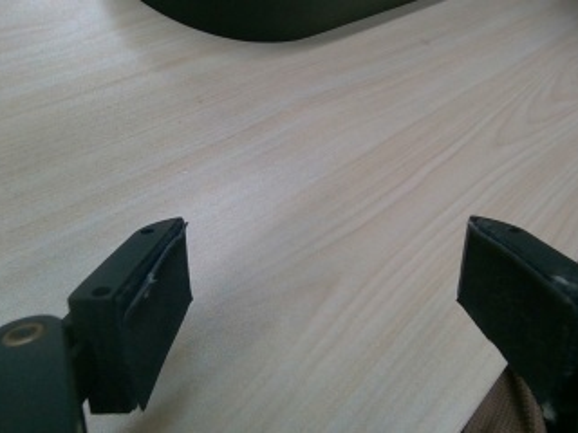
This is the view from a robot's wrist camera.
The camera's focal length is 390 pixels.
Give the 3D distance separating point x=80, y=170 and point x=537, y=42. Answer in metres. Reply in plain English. Taking depth into account, point x=80, y=170 and point x=537, y=42 are 0.329 metres apart.
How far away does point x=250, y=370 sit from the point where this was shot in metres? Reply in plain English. Measured from the camera, point x=250, y=370 is 0.130 metres away.
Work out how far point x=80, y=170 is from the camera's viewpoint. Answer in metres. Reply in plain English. From where the picture was taken, point x=80, y=170 is about 0.143 metres away.
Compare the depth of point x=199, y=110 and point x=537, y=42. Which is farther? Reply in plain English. From the camera's viewpoint, the farther of point x=199, y=110 and point x=537, y=42 is point x=537, y=42.
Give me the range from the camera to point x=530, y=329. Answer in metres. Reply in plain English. Point x=530, y=329 has a depth from the camera of 0.075 metres.
